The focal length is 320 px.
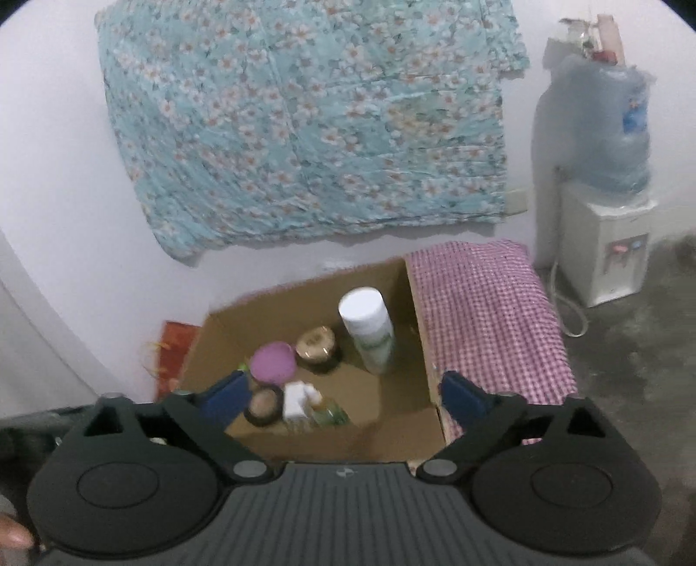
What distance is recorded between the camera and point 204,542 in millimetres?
35

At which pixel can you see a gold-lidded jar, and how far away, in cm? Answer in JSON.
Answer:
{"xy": [316, 344], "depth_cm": 42.4}

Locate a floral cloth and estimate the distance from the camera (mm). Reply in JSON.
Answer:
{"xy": [305, 118], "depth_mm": 799}

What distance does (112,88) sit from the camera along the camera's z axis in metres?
0.70

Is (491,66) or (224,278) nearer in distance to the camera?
(491,66)

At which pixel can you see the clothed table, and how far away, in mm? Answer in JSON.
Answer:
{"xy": [487, 314], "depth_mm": 409}

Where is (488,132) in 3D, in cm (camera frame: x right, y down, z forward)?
(40.3, -45.9, 76.4)

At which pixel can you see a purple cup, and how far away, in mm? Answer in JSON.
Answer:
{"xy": [273, 362], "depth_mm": 460}

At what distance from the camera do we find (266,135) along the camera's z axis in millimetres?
835

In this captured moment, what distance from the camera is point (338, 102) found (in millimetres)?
764

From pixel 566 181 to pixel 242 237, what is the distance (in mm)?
1096

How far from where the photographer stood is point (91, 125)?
2.371 feet

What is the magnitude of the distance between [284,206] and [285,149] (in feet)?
0.62

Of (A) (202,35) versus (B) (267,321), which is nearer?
(B) (267,321)

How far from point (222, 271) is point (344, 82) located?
0.83m

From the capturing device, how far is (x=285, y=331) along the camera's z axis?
472 mm

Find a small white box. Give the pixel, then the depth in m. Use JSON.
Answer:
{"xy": [298, 399], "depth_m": 0.359}

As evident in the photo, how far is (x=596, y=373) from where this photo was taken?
0.68 meters

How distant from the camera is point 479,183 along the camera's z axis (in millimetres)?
865

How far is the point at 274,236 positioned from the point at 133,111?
2.233ft

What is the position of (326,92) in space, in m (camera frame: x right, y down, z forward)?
(-0.052, -0.547, 0.747)

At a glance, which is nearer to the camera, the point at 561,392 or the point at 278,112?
the point at 561,392

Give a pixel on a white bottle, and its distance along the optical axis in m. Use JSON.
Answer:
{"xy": [368, 331], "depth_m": 0.345}
